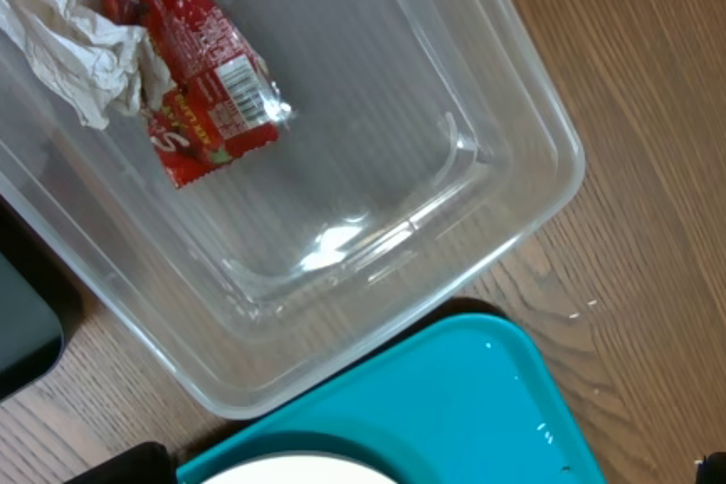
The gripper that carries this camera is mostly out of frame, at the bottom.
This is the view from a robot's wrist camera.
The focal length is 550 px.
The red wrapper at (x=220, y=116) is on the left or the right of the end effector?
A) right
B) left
B) left
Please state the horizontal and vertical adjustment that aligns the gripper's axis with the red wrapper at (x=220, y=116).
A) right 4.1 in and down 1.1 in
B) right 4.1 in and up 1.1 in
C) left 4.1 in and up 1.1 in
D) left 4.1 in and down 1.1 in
C) left 4.1 in and up 1.1 in
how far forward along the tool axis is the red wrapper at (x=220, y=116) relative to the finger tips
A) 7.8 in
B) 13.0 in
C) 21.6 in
A) 7.8 in
